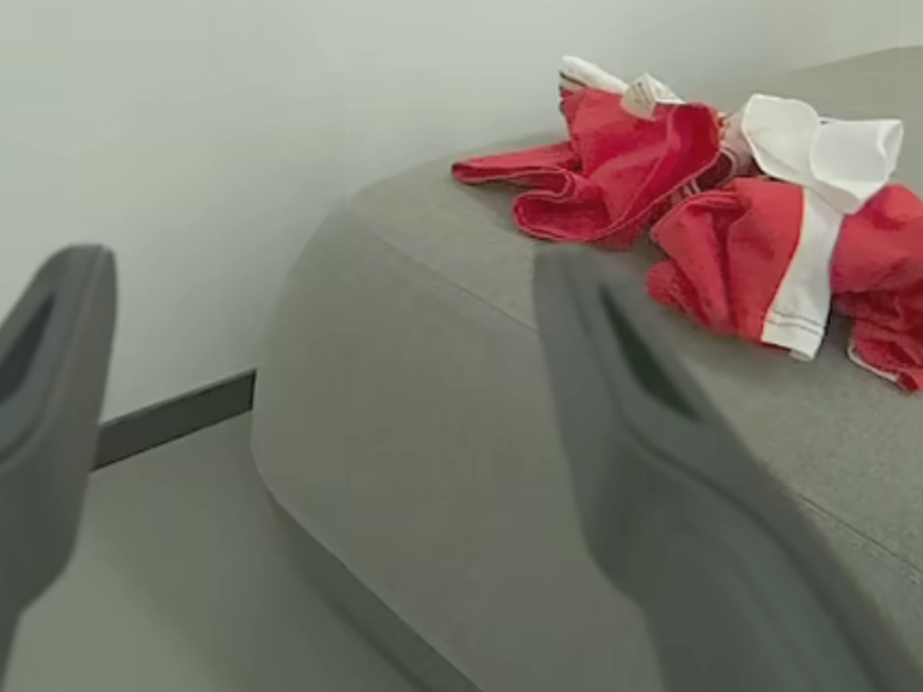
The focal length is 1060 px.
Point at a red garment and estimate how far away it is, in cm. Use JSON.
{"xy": [599, 182], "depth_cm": 67.0}
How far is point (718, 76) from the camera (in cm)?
140.1
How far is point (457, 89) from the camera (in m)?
1.070
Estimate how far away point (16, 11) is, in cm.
74.2
